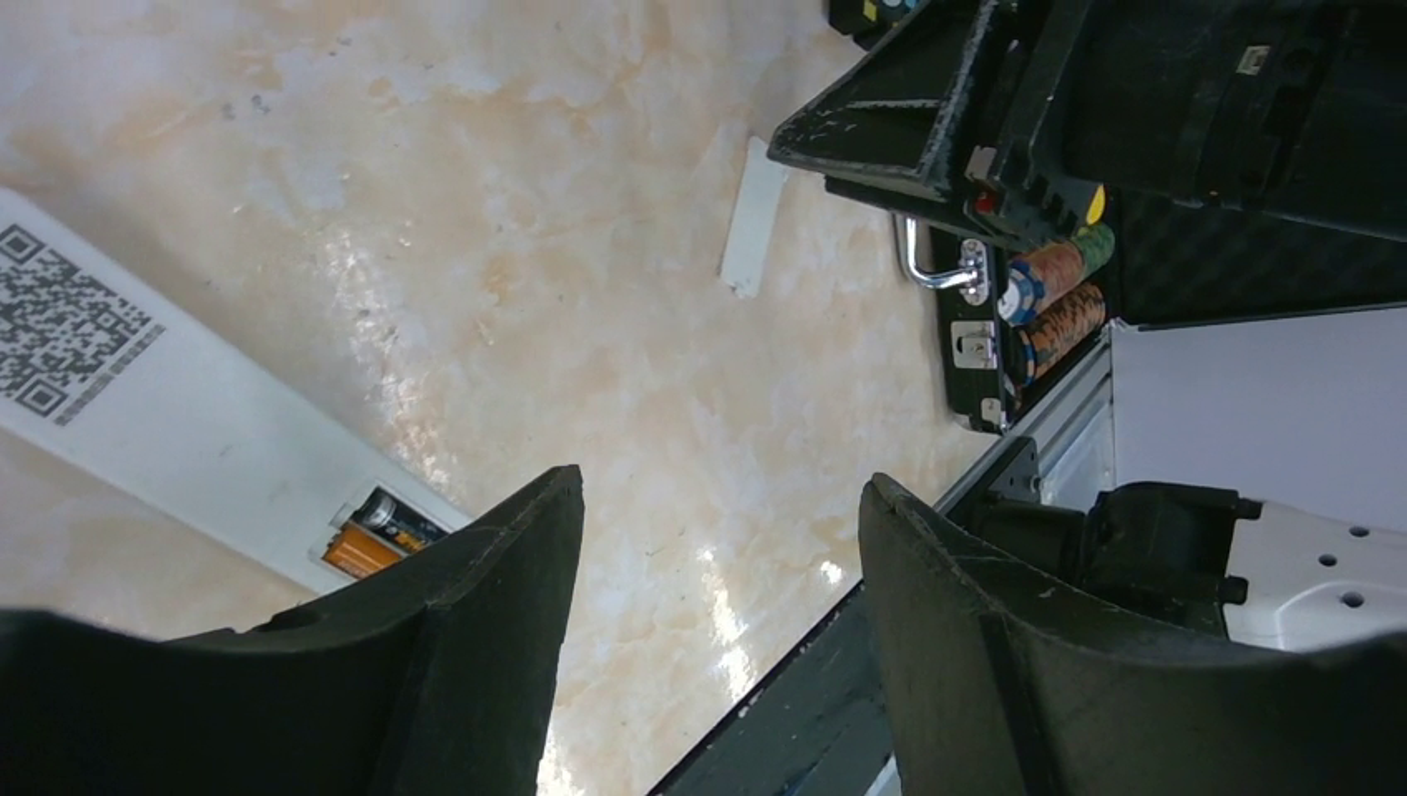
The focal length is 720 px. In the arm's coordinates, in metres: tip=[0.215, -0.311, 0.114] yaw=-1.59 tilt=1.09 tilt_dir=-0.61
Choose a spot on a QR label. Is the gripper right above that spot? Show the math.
QR label: at (75, 332)
Going straight down, the gripper lands at: (475, 451)
Offset right in the image ≈ -0.094 m
Offset up in the image ≈ 0.032 m
Image right, in the arm's axes = (cos(yaw), sin(yaw)) = (cos(-1.59), sin(-1.59)) = (-0.019, -1.000)
Image up, in the arm's axes = (-sin(yaw), cos(yaw)) = (1.000, -0.019)
Move = offset right * image right + offset up * image up = -0.094 * (-0.019, -1.000) + 0.032 * (1.000, -0.019) = (0.034, 0.093) m
Target = tip + move = (0.215, -0.311) + (0.034, 0.093) = (0.249, -0.218) m
Distance to move = sqrt(0.034^2 + 0.093^2) = 0.099 m
Lined up (within 0.02 m)? 0.099 >= 0.02, so no
